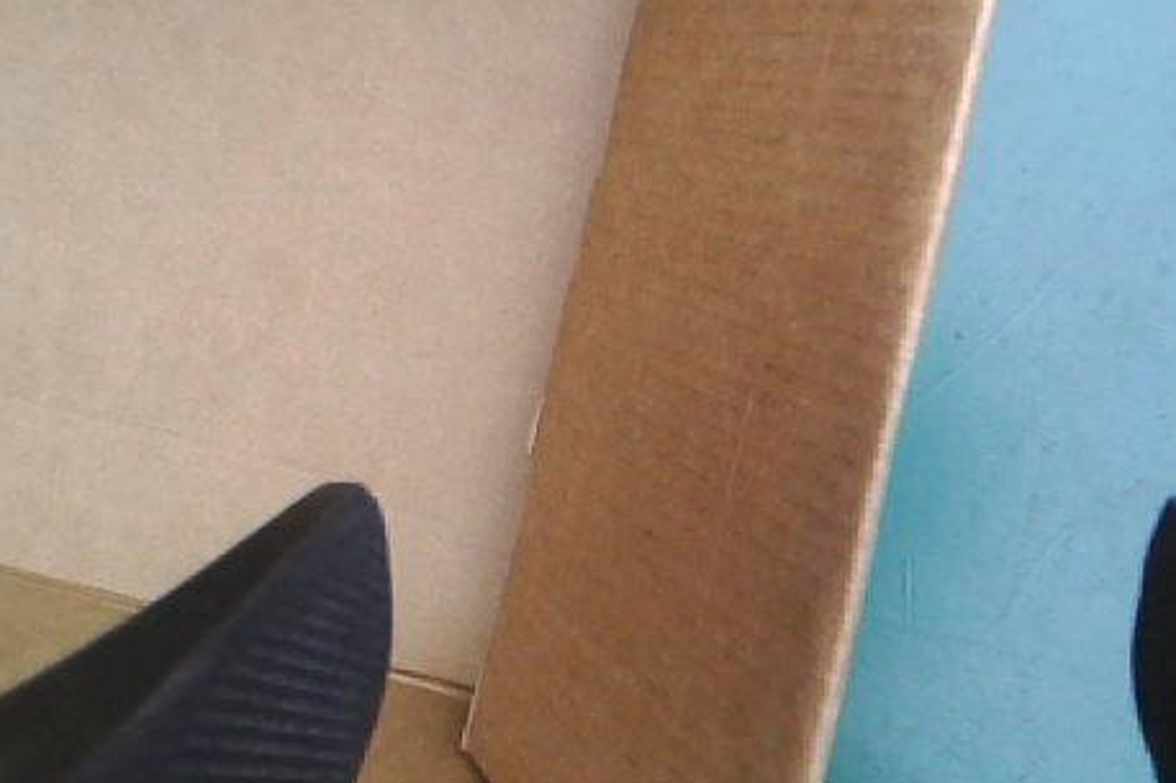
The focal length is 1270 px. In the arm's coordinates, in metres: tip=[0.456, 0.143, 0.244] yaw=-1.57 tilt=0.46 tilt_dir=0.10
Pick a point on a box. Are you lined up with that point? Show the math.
Box: pixel (455, 86)
Spot straight below the gripper: (786, 461)
Error right in the picture ≈ -0.075 m
Error up in the picture ≈ 0.082 m
Picture right, in the arm's axes = (cos(yaw), sin(yaw)) = (cos(-1.57), sin(-1.57)) = (0.001, -1.000)
Picture up, in the arm's axes = (-sin(yaw), cos(yaw)) = (1.000, 0.001)
Move = error right × picture right + error up × picture up = -0.075 × (0.001, -1.000) + 0.082 × (1.000, 0.001) = (0.082, 0.075) m
Target = tip + move = (0.456, 0.143) + (0.082, 0.075) = (0.538, 0.218) m
Distance to move = √(0.082² + 0.075²) = 0.111 m
Lined up (within 0.02 m)? 0.111 ≥ 0.02, so no
